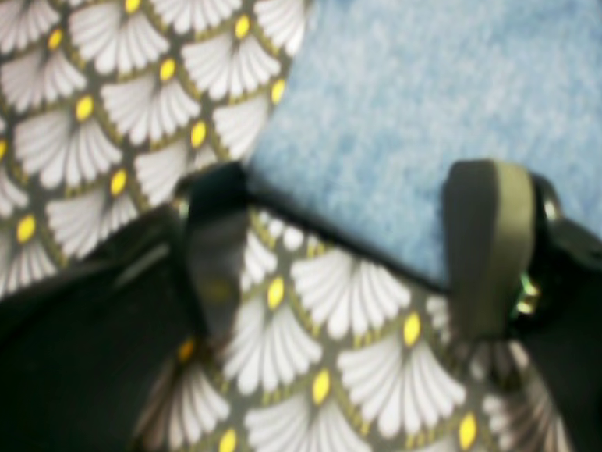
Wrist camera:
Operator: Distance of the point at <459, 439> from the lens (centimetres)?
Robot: 10.6
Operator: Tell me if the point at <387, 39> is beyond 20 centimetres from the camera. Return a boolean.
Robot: false
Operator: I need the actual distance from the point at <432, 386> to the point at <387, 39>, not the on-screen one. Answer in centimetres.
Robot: 10.3
